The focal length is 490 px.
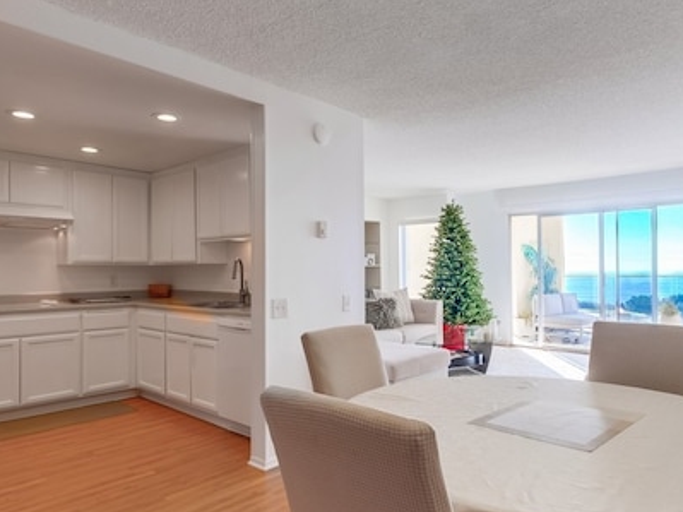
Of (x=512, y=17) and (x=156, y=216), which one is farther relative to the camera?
(x=156, y=216)

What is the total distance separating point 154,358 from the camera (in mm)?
4376

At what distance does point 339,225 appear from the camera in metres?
3.53

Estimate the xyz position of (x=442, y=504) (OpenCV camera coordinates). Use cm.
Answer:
(16, 40, 76)

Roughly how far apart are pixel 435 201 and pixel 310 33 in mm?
5818

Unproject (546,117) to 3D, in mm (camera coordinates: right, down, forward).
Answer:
(1612, -1080, 3846)

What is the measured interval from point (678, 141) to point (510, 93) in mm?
2458

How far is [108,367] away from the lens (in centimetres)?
444

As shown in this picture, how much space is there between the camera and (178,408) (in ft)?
14.0

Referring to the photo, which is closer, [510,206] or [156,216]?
[156,216]

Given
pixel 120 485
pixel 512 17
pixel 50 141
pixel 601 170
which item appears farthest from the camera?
pixel 601 170

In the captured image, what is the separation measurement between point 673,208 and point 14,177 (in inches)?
291

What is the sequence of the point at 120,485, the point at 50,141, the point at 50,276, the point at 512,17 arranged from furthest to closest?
the point at 50,276 > the point at 50,141 > the point at 120,485 > the point at 512,17

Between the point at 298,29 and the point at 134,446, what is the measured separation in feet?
9.42

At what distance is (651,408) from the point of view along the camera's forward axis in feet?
5.21

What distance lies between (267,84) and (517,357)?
5.12m

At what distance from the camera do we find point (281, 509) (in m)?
2.45

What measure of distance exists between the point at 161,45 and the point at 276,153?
862mm

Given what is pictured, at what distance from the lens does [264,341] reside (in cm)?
299

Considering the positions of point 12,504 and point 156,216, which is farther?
point 156,216

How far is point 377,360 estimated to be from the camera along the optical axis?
2301mm

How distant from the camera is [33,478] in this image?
2.84 metres

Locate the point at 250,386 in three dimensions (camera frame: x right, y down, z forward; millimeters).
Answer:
(-608, 880, 3259)
